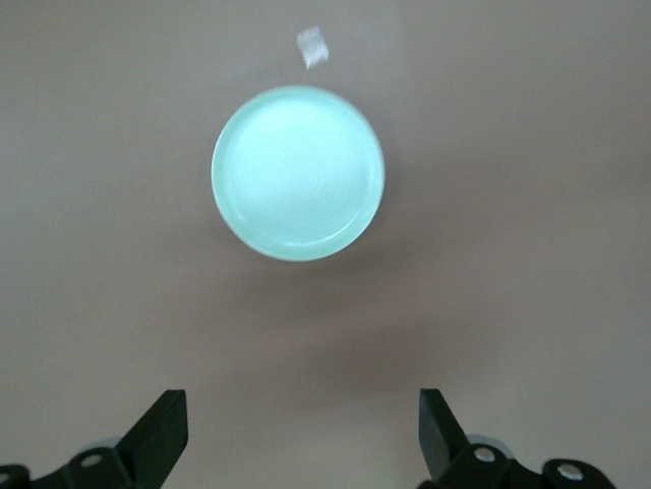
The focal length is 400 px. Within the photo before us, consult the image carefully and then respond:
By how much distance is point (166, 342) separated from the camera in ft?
1.613

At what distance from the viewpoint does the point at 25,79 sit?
392 mm

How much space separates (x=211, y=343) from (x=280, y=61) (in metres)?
0.338

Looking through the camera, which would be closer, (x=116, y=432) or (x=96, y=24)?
(x=96, y=24)

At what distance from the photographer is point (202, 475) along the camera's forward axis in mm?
548

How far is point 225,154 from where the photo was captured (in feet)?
1.365

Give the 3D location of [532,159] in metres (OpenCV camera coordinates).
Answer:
(0.227, -0.100, 0.437)

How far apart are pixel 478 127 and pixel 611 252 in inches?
9.17

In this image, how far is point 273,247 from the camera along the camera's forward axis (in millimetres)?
448

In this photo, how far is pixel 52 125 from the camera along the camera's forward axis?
407 mm

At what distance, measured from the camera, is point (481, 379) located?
20.61 inches

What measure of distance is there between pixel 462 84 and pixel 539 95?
0.280 feet

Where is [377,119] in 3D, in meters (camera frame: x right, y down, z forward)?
(0.052, -0.137, 0.419)

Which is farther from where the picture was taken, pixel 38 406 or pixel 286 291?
pixel 38 406

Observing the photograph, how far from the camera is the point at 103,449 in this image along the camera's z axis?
4.30 inches

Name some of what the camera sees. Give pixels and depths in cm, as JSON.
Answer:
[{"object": "green plate", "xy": [298, 174], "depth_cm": 43.1}]

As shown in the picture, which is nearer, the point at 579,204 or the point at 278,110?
the point at 278,110

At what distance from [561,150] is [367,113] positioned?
0.221 meters
